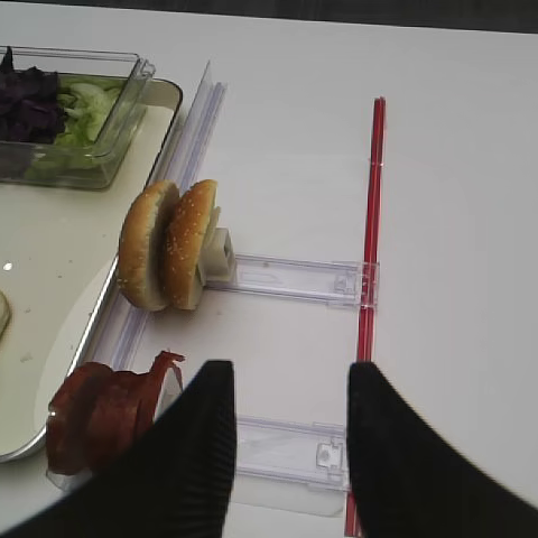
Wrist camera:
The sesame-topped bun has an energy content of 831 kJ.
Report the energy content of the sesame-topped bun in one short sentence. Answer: The sesame-topped bun has an energy content of 831 kJ.
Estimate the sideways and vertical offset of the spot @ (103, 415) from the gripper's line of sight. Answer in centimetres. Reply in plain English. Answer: Move the gripper 10.0cm to the left and 11.5cm down.
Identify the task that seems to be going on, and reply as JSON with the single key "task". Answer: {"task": "assembling a burger"}
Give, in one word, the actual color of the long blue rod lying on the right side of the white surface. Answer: Red
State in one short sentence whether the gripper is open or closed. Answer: The gripper is open.
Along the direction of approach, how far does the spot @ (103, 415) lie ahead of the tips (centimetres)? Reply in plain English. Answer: Roughly 14.3cm.
